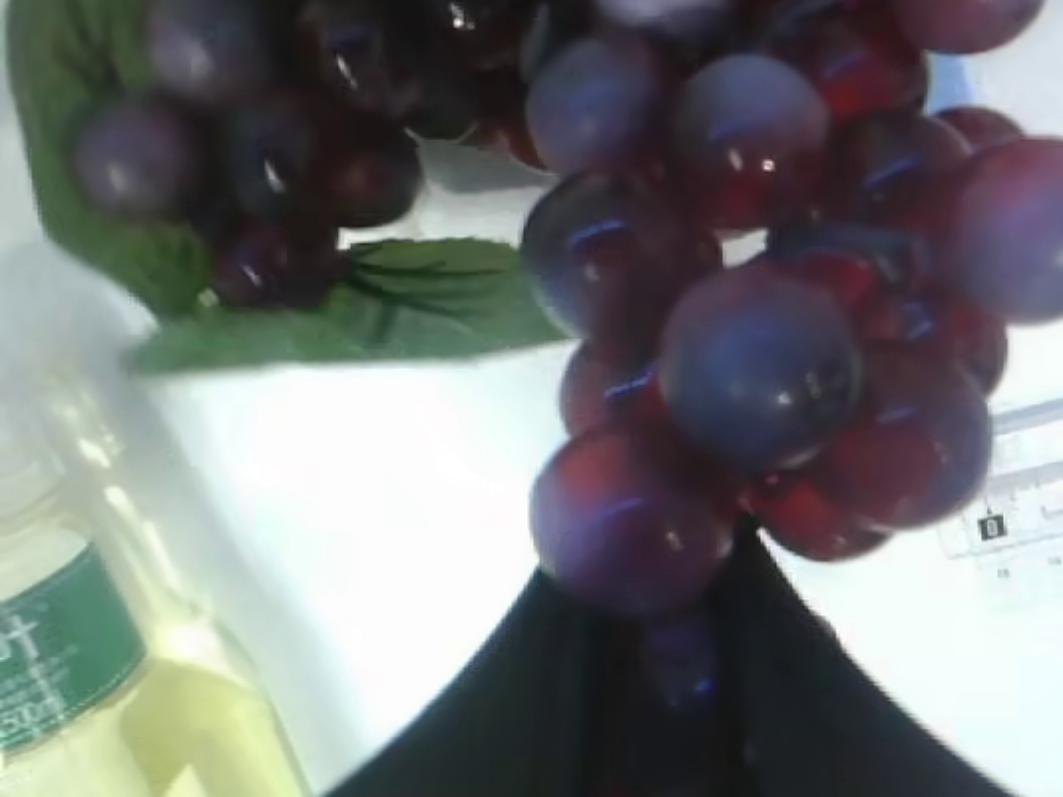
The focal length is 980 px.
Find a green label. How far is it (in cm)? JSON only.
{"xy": [72, 648], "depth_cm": 19.0}
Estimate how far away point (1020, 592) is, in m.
0.21
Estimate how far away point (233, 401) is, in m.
0.21
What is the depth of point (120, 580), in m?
0.21
